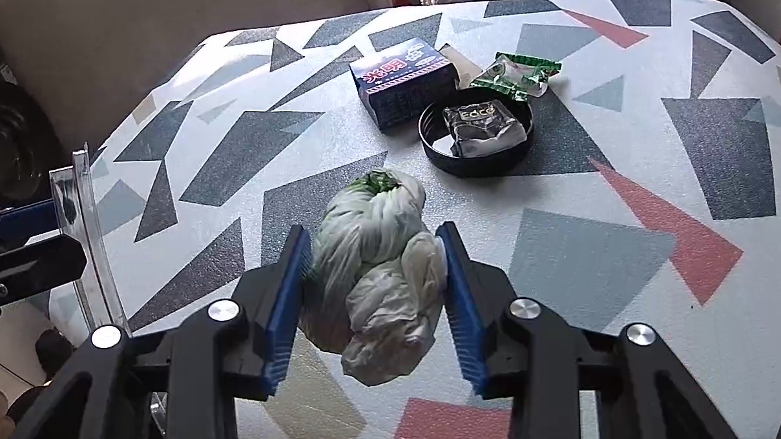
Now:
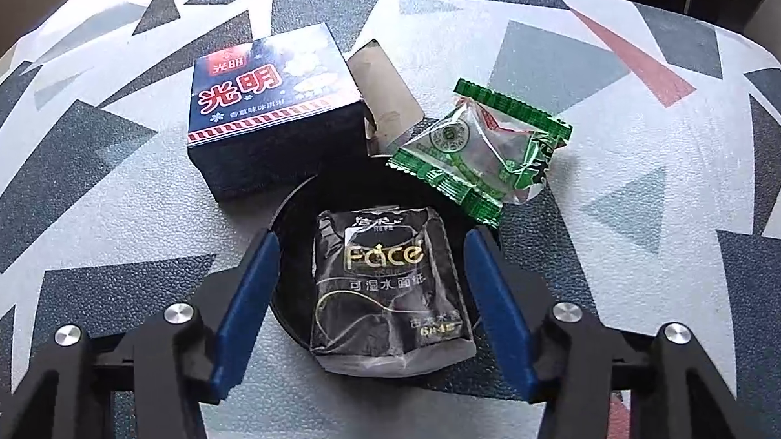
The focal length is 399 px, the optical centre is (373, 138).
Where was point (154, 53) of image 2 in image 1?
[295, 78]
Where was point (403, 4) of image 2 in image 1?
[455, 27]
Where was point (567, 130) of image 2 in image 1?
[558, 65]
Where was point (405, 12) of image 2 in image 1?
[457, 31]
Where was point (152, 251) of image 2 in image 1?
[347, 159]
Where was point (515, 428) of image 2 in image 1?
[560, 186]
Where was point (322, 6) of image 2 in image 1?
[403, 36]
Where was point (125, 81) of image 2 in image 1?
[283, 94]
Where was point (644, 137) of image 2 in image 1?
[610, 65]
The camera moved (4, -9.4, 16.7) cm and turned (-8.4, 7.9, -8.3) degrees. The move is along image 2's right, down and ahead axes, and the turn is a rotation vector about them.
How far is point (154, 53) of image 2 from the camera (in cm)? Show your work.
Match in image 1: (295, 78)
Lens distortion: too large to triangulate
Depth by eye ≈ 29.6 cm
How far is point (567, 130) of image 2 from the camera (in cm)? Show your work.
Match in image 1: (558, 65)
Lens distortion: too large to triangulate
Depth by eye ≈ 18.8 cm
